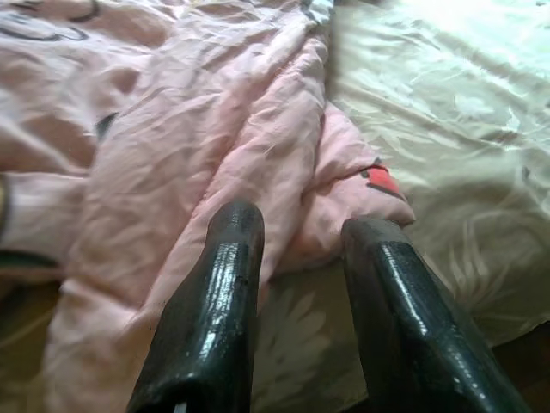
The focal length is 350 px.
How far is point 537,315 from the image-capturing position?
33.6 centimetres

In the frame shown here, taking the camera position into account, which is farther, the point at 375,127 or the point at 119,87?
the point at 375,127

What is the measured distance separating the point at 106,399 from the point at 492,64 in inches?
22.29

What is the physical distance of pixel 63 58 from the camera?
202 mm

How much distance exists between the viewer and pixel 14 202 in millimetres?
148

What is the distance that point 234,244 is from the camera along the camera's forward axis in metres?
0.07

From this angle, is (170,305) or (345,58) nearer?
(170,305)

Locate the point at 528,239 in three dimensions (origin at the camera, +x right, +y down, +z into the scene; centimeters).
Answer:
(20.2, 2.8, 27.4)

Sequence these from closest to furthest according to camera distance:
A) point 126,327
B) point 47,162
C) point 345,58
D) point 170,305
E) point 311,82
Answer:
point 170,305
point 126,327
point 47,162
point 311,82
point 345,58

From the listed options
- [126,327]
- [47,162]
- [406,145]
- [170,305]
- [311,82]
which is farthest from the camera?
[406,145]

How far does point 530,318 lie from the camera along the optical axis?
332mm

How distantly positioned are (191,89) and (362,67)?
0.865 ft

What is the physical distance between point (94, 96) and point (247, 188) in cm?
10.7

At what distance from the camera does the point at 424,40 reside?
1.642 ft

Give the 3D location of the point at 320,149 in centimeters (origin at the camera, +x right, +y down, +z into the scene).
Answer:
(2.7, -3.4, 21.3)

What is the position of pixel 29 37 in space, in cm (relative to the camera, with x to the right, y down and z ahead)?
(-16.5, -11.2, 23.1)

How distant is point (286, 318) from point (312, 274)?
2.9 cm

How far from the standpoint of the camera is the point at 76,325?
135mm

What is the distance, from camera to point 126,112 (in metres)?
0.18

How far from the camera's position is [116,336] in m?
0.13

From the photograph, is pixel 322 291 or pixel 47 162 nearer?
pixel 47 162

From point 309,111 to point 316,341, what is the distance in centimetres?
13.8

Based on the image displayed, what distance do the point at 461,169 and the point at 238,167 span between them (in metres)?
0.21
